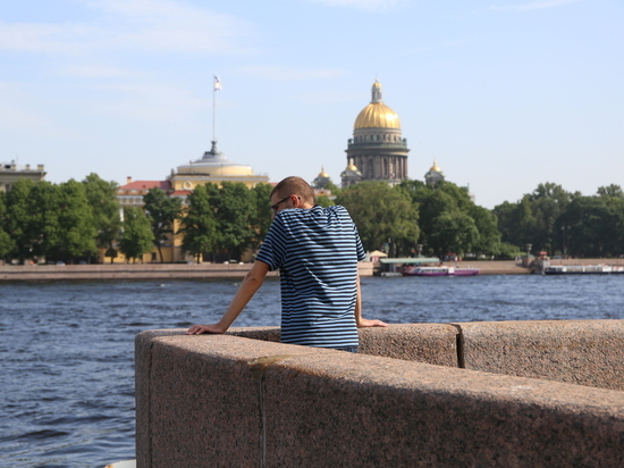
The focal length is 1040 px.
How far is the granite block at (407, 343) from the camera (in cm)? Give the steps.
Opposite edges: (358, 336), (456, 346)
Actual span ≈ 37.9 cm
Span in the image = √((456 - 358)² + (346 - 336)²) = 99 px
Depth = focal length · actual span / span in the image = 1040 · 37.9 / 99 = 398.1 cm
